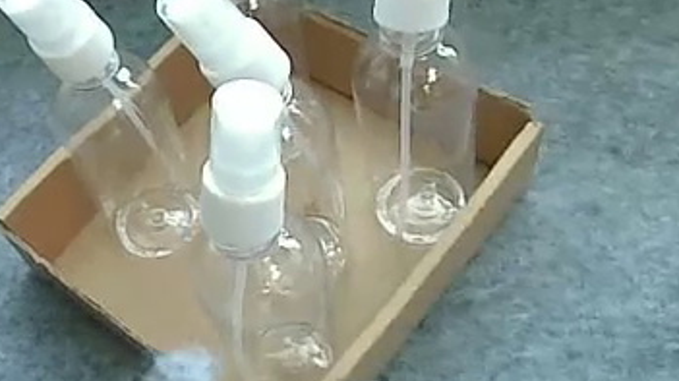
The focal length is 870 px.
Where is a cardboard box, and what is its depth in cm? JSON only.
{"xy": [53, 223], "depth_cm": 36.5}
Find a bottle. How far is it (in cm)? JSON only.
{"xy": [130, 161], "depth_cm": 32.8}
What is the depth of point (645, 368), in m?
0.310
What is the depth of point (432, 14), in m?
0.262
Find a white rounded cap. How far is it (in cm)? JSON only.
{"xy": [62, 29], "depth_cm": 26.5}
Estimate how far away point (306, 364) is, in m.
0.310
